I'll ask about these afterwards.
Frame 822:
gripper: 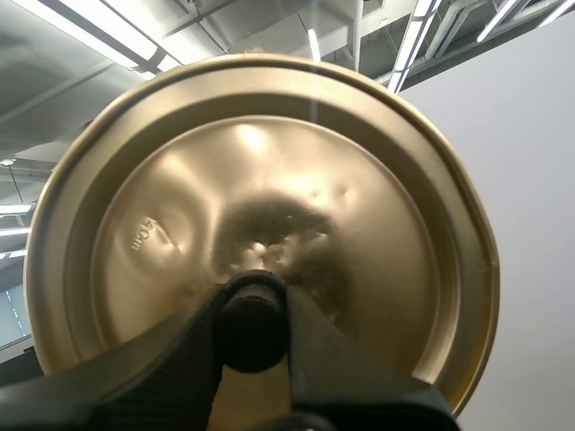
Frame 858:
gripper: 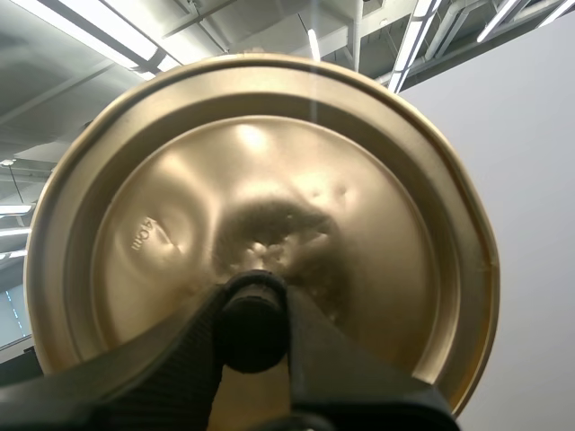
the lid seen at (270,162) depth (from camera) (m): 0.155
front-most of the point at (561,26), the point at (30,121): point at (561,26)
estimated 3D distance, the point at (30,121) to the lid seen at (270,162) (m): 4.086
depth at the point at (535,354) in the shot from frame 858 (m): 0.445
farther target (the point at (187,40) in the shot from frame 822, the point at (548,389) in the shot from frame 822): point at (187,40) in the shot from frame 822
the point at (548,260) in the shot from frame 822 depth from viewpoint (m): 0.435
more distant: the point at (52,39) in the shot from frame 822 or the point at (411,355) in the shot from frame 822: point at (52,39) in the shot from frame 822
